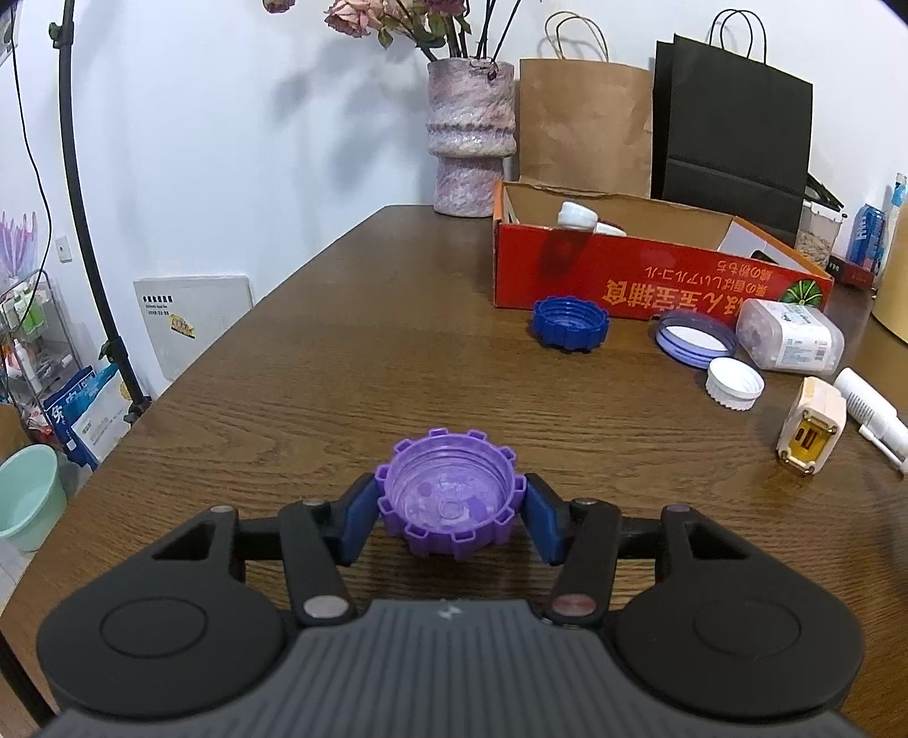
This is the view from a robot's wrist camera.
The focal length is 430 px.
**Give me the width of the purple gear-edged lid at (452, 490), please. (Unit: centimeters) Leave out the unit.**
4.8

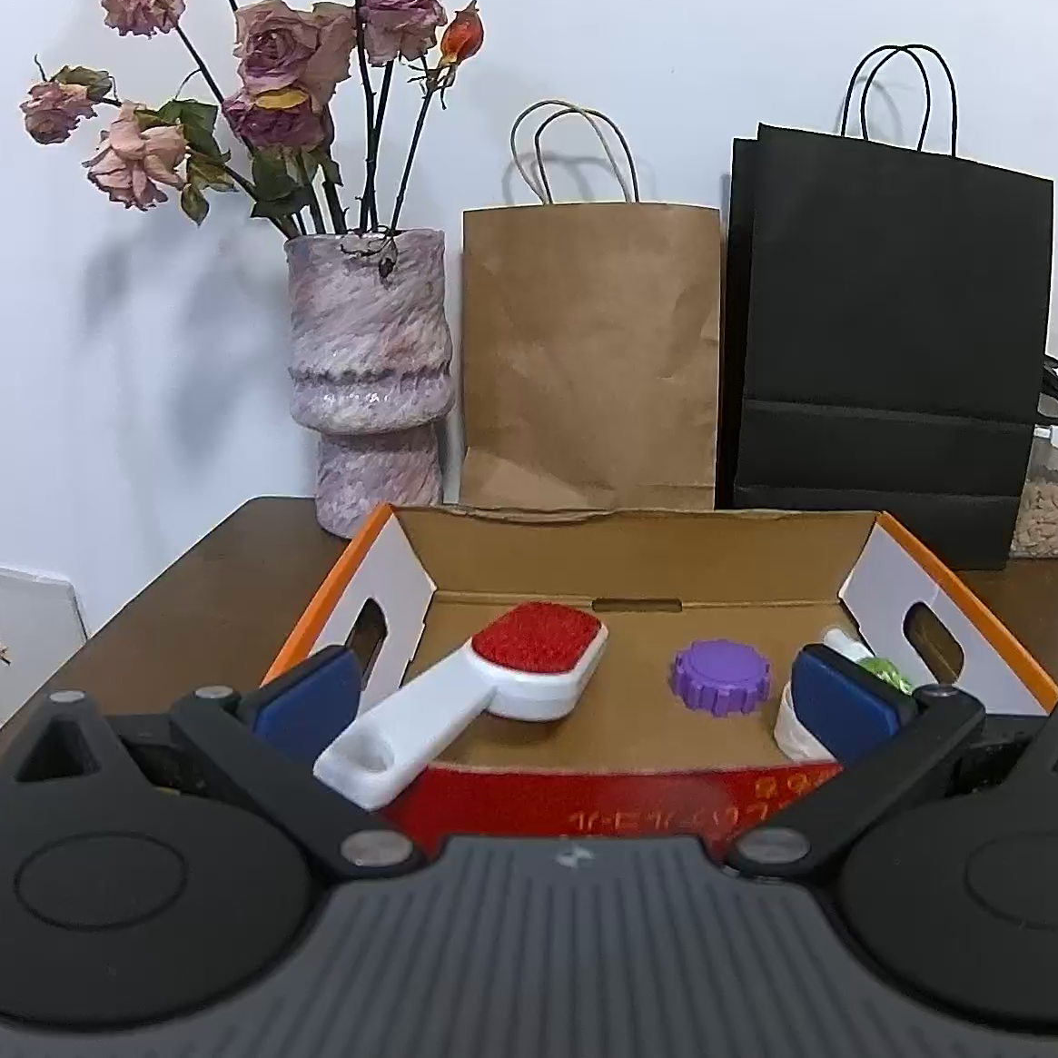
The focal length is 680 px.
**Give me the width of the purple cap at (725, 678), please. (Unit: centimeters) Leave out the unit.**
5.4

